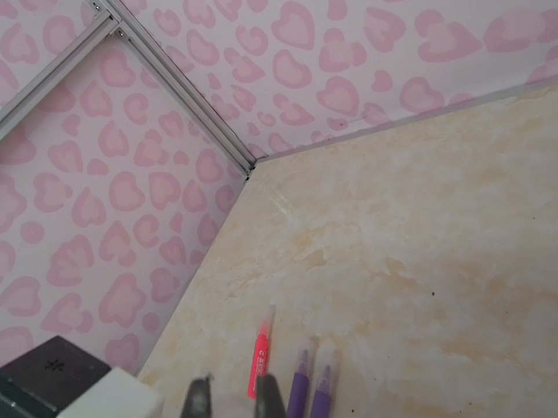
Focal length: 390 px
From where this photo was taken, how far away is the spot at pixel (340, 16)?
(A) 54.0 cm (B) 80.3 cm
A
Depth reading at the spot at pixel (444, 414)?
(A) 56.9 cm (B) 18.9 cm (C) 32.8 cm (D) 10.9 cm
C
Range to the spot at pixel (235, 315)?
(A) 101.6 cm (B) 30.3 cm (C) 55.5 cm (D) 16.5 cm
C
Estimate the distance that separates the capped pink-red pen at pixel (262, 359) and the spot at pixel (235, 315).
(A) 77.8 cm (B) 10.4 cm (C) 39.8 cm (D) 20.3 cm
B
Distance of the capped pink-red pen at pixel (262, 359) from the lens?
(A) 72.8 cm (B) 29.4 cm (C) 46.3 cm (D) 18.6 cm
C
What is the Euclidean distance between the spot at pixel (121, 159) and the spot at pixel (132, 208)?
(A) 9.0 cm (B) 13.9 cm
A
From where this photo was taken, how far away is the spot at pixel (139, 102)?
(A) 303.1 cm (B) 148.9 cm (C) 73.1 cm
C
